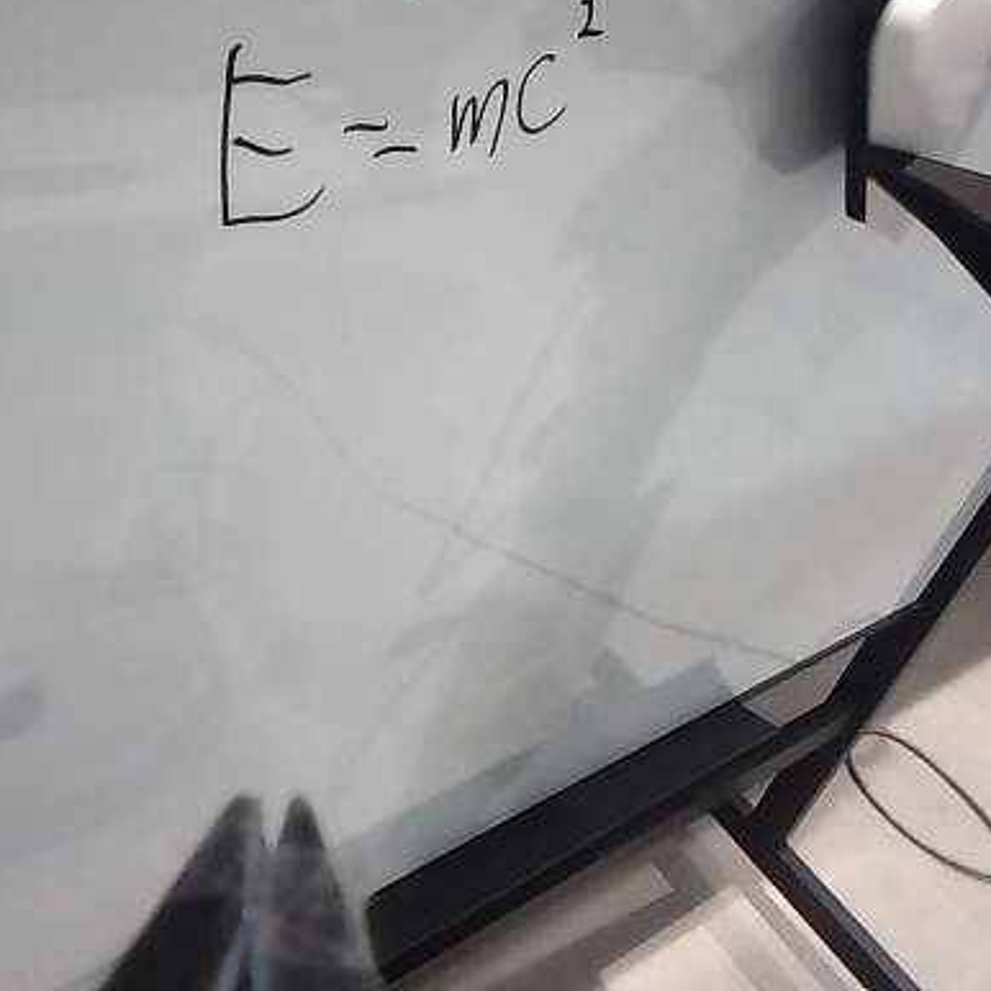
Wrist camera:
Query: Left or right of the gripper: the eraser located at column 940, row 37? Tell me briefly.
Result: Right.
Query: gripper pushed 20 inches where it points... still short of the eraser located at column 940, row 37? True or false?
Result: False
